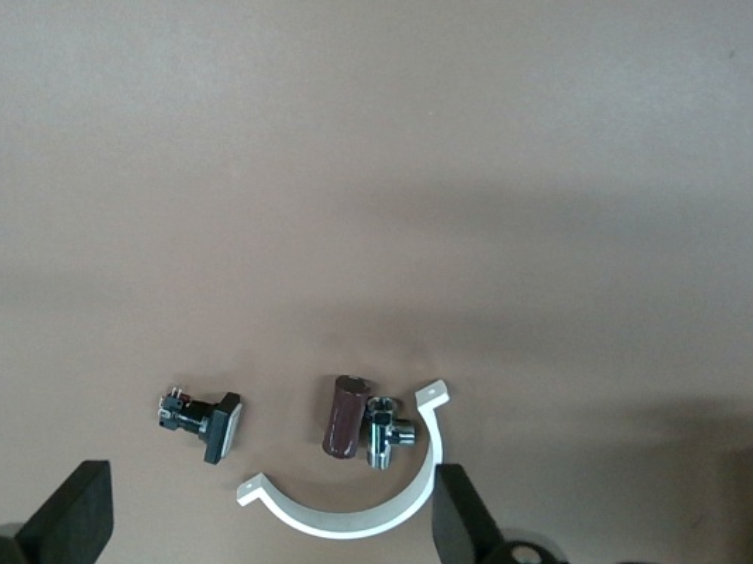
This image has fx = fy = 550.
I need to move sideways to line up with the white curved clip, and the move is 2.1 cm right.
In the gripper frame, the vertical correction needed to align with the white curved clip is 17.0 cm down.
The approach depth from the fingertips to the white curved clip is about 29.4 cm.
